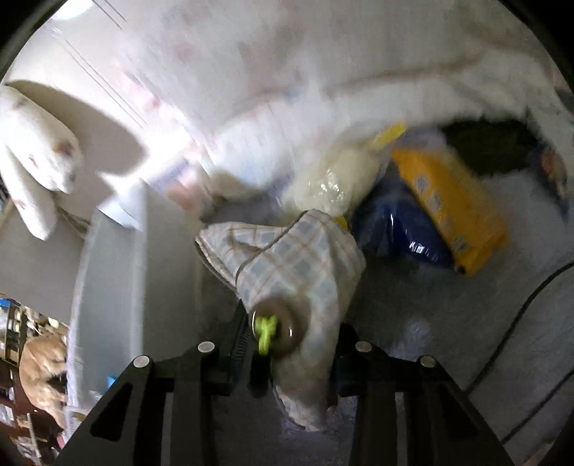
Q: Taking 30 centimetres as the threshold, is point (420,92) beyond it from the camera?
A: no
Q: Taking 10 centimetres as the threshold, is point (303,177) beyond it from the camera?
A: yes
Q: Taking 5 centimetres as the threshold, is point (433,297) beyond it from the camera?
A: yes
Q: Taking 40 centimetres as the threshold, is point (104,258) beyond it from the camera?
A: no
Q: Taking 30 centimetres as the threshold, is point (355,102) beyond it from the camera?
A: no
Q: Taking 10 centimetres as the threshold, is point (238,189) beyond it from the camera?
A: yes
